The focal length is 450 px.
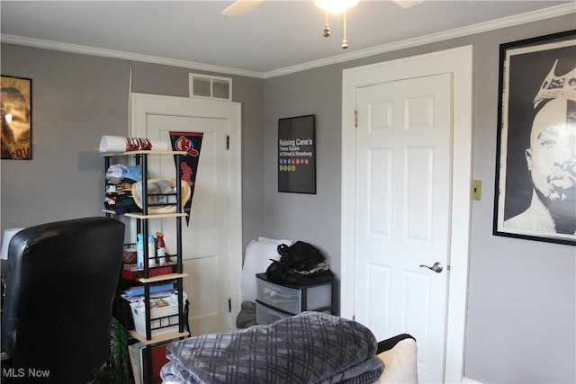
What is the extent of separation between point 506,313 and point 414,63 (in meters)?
1.56

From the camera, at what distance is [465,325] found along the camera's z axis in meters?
2.66

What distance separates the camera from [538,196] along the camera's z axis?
2344 mm

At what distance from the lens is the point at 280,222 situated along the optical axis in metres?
3.85

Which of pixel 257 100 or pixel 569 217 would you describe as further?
pixel 257 100

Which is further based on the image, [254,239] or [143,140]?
[254,239]

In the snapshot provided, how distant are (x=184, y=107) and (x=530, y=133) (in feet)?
7.74

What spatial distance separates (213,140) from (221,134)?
0.09 metres

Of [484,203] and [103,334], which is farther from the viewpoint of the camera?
[484,203]

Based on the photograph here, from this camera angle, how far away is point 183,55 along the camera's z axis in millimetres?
3230

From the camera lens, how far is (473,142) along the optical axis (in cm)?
259

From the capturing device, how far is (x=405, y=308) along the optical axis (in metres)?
2.94

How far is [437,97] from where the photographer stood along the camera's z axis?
2.71 metres

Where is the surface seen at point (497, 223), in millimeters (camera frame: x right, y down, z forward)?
(1155, 174, 2504)

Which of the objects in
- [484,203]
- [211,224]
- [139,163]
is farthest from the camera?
[211,224]

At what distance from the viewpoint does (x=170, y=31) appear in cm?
264

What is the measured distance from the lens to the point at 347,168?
3.23 m

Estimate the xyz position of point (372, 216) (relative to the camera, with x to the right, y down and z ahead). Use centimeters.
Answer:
(58, 17, 311)

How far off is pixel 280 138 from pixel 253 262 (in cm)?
106

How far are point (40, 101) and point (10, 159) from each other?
16.3 inches

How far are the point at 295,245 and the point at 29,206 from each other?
182cm

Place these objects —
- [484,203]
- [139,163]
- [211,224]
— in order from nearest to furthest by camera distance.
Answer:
[484,203] < [139,163] < [211,224]

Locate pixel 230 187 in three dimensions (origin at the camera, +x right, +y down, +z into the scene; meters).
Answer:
(-0.48, -0.04, 3.77)
